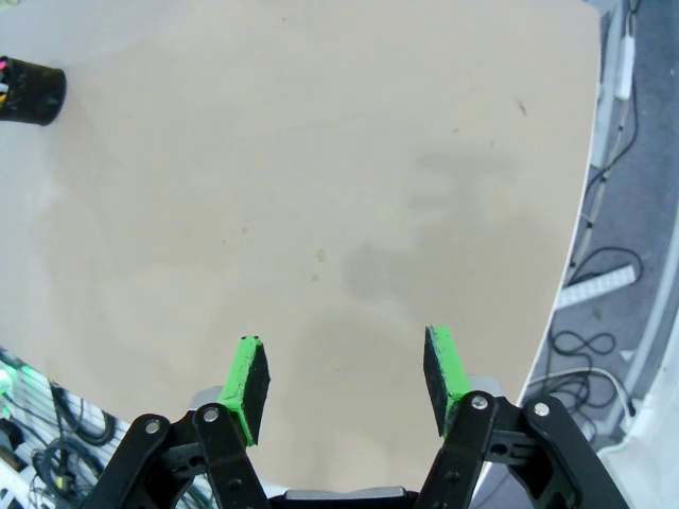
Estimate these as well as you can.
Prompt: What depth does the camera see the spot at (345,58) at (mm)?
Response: 314

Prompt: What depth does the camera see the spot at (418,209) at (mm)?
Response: 327

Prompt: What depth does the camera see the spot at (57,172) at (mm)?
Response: 387

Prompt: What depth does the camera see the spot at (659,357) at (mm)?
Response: 1130

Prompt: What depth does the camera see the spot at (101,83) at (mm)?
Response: 358

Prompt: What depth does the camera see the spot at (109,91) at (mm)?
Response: 357

